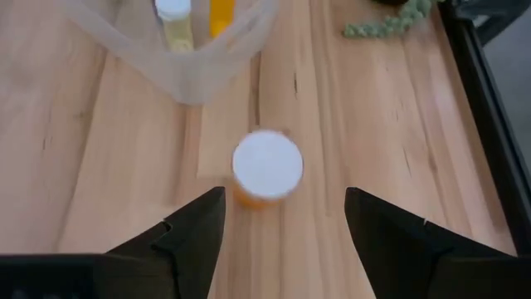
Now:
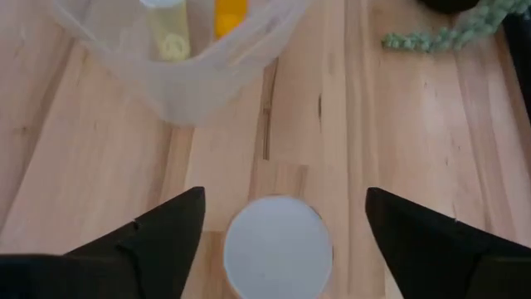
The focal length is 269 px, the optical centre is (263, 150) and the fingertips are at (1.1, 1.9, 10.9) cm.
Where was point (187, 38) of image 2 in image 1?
[191, 40]
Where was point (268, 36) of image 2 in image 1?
[250, 32]
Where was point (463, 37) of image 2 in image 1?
[402, 23]
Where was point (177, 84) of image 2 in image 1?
[191, 69]
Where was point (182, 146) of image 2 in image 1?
[194, 120]
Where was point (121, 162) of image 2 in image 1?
[152, 135]
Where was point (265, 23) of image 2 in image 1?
[247, 23]
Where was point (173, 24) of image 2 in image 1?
[182, 31]
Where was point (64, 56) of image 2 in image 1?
[101, 61]
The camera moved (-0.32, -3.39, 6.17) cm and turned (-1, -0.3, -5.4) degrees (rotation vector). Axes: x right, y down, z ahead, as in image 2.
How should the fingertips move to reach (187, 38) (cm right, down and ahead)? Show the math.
Same point in image 1: (191, 40)
Lens distortion: small
Without the rotation = (191, 40) rotated by (1, 0.3, 5.4) degrees = (203, 28)
Disparity in x = 203 - 187 = 16 px
Pixels from centre = 203 - 263 = -60 px
Depth = (focal length · move right - pixels from centre · move ahead) / disparity = (269 · (-0.32) - (-60) · 6.17) / 16 = (-86.08 - (-370.2)) / 16 = 284.12 / 16 = 17.8 cm
Right of the camera = (x - centre x) · depth / focal length = (187 - 263) · 17.8 / 269 = -5.0 cm
Down from the camera = (y - centre y) · depth / focal length = (38 - 150) · 17.8 / 269 = -7.4 cm
From the fingertips = (right, down, depth) - fingertips = (-5.0, -7.4, 17.8) - (1.1, 1.9, 10.9) = (-6.1, -9.3, 6.9) cm
Is that point where the fingertips would close? no
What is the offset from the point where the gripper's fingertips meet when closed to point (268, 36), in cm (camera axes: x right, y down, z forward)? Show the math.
Same point in image 1: (250, 32)
Lens distortion: small
Without the rotation = (250, 32) rotated by (1, 0.3, 5.4) degrees = (263, 26)
Disparity in y = 26 - 36 = -10 px
Pixels from centre = 26 - 150 = -124 px
Depth = (focal length · move down - pixels from centre · move ahead) / disparity = (269 · (-3.39) - (-124) · 6.17) / (-10) = (-911.91 - (-765.08)) / (-10) = -146.83 / (-10) = 14.7 cm
Right of the camera = (x - centre x) · depth / focal length = (268 - 263) · 14.7 / 269 = 0.3 cm
Down from the camera = (y - centre y) · depth / focal length = (36 - 150) · 14.7 / 269 = -6.2 cm
From the fingertips = (right, down, depth) - fingertips = (0.3, -6.2, 14.7) - (1.1, 1.9, 10.9) = (-0.8, -8.1, 3.8) cm
Is that point where the fingertips would close? no
